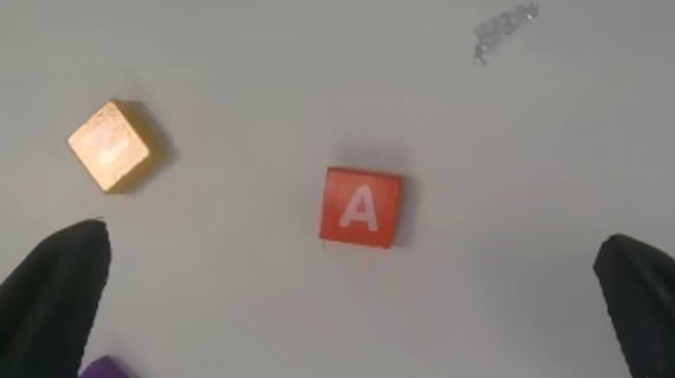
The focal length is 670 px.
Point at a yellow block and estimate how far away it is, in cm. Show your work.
Location: (111, 150)
Edges: (88, 118), (132, 174)
Apparent size = √((132 - 88)² + (174 - 118)²) = 71 px
Actual size ≈ 3.0 cm
Depth = focal length · actual size / apparent size = 670 · 3.0 / 71 = 28.3 cm
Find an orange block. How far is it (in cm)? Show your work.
Location: (361, 193)
Edges: (324, 202), (397, 212)
Apparent size = √((397 - 324)² + (212 - 202)²) = 74 px
Actual size ≈ 3.0 cm
Depth = focal length · actual size / apparent size = 670 · 3.0 / 74 = 27.2 cm
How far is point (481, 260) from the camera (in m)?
0.279
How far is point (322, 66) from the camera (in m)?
0.280
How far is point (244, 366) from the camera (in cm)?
30.3
